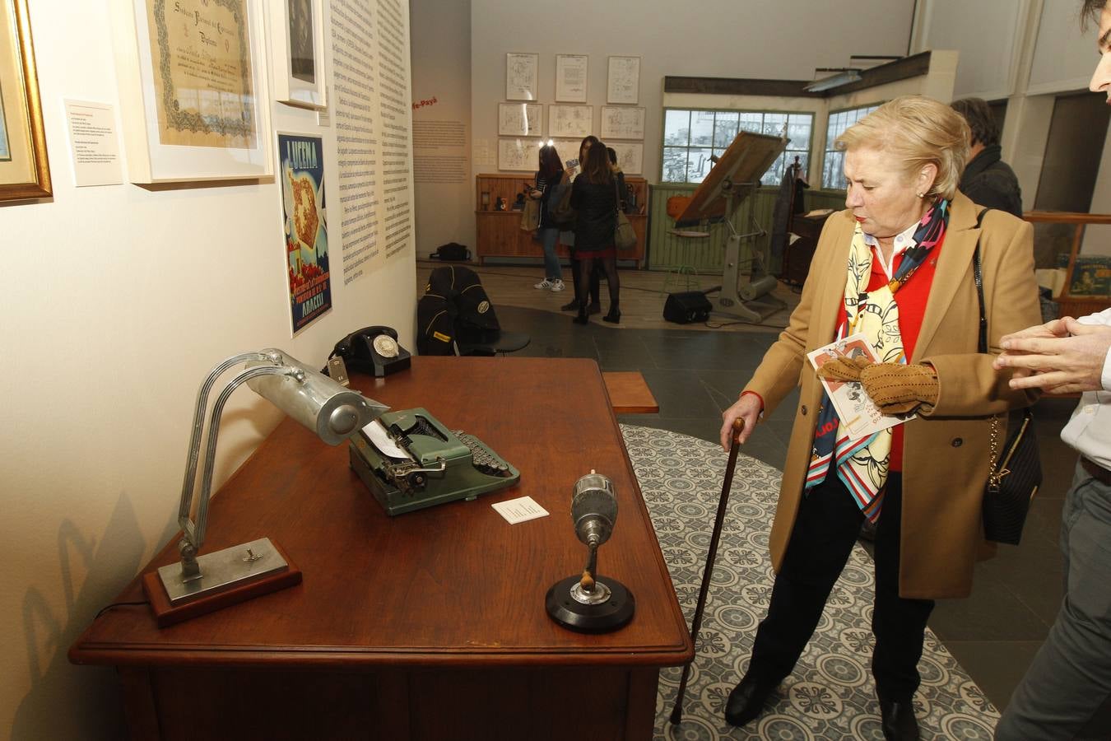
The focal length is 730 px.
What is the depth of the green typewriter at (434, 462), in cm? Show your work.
Edge pixels: (349, 446), (519, 479)
Physical span across the view ≈ 36.1 cm
Span in the image = sqrt((519 - 349)^2 + (479 - 446)^2) = 173 px
Depth = focal length * physical span / span in the image = 730 * 36.1 / 173 = 152.3 cm
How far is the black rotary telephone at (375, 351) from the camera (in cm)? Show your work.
Edge pixels: (329, 355), (411, 354)
Physical span across the view ≈ 26.9 cm
Span in the image = sqrt((411 - 329)^2 + (355 - 354)^2) = 82 px
Depth = focal length * physical span / span in the image = 730 * 26.9 / 82 = 239.5 cm
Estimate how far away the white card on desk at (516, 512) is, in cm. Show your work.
Edge pixels: (491, 504), (549, 514)
Physical span across the view ≈ 12.0 cm
Span in the image = sqrt((549 - 491)^2 + (514 - 504)^2) = 59 px
Depth = focal length * physical span / span in the image = 730 * 12.0 / 59 = 148.5 cm
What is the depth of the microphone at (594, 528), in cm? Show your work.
Edge pixels: (607, 477), (568, 629)
Physical span across the view ≈ 24.9 cm
Span in the image = sqrt((607 - 568)^2 + (629 - 477)^2) = 157 px
Depth = focal length * physical span / span in the image = 730 * 24.9 / 157 = 115.8 cm
